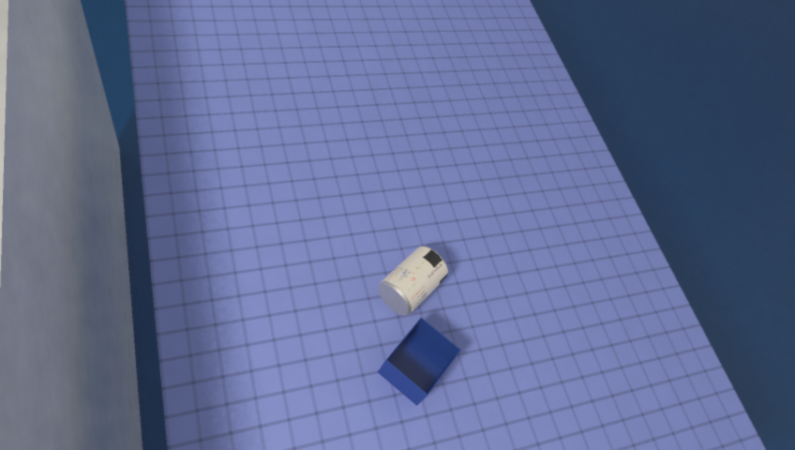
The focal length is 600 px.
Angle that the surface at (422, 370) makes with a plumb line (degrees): 90°
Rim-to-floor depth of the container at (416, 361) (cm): 6 cm
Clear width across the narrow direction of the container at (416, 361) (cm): 8 cm
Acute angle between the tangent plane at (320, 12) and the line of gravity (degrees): 90°
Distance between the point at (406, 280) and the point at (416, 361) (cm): 14 cm
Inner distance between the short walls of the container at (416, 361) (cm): 9 cm
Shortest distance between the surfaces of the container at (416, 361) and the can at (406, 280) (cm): 2 cm
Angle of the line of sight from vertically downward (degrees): 33°
